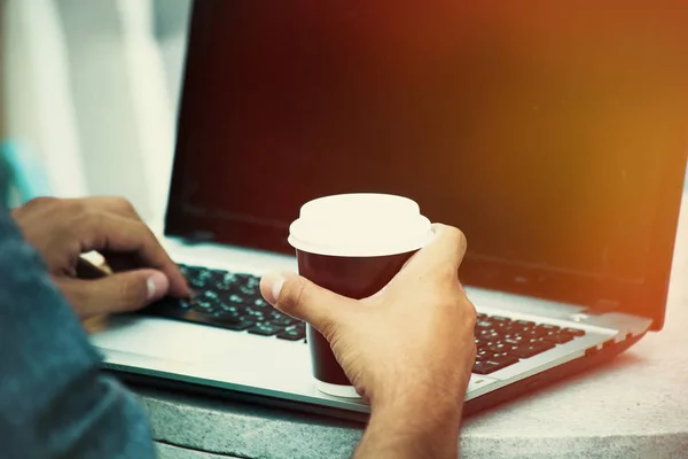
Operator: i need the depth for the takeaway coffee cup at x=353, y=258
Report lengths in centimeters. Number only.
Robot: 76.1
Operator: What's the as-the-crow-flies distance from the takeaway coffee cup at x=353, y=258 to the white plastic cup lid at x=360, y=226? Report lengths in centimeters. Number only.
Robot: 1.9
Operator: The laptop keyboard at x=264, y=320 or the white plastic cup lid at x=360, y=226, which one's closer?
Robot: white plastic cup lid
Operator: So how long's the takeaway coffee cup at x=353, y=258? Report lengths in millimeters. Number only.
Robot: 117
